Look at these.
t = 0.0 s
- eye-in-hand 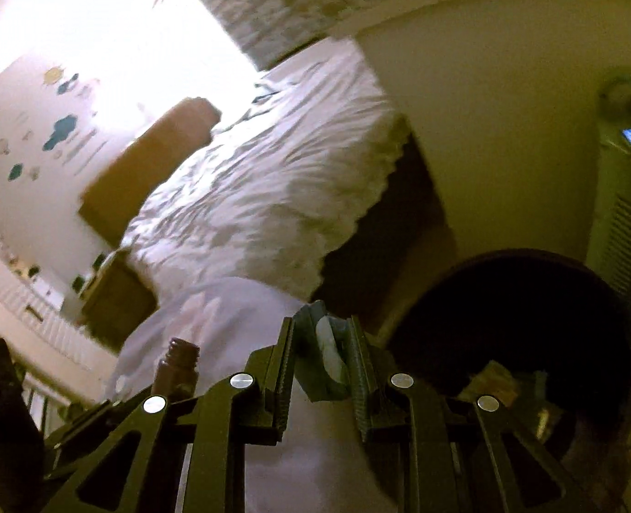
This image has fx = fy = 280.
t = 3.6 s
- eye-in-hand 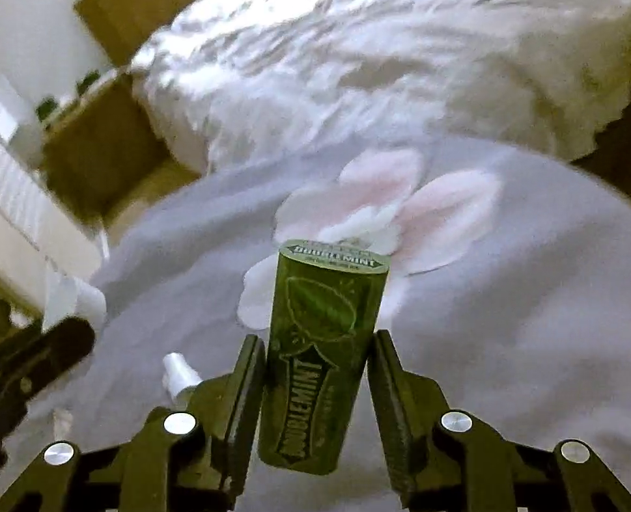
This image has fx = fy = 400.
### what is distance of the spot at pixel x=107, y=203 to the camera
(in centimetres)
184.7 centimeters

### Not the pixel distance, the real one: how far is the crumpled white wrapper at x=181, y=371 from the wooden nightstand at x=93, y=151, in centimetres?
185.4 centimeters

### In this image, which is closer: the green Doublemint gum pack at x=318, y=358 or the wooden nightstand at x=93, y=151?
The green Doublemint gum pack

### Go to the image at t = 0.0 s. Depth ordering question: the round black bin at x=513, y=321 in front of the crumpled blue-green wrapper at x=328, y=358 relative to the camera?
Nope

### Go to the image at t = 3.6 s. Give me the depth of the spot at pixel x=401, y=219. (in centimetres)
24.5 centimeters

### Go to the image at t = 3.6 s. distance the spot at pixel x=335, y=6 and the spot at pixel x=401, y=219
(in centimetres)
106.3 centimeters

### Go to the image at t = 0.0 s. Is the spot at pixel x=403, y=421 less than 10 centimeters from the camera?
Yep

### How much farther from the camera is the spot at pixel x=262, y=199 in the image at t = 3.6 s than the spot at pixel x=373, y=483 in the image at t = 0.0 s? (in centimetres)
14.9 centimeters

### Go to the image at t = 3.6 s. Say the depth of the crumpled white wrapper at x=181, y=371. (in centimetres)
23.2 centimeters

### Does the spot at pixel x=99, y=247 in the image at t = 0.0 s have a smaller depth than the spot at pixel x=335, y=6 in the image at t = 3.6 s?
Nope

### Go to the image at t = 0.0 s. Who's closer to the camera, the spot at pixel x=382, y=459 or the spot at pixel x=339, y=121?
The spot at pixel x=382, y=459

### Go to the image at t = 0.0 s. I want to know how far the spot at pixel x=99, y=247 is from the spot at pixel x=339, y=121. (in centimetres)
217.6 centimeters

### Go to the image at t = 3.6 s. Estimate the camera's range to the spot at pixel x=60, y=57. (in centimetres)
165.1 centimeters

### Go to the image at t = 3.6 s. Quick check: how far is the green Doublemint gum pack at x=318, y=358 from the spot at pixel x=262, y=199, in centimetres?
22.9 centimeters

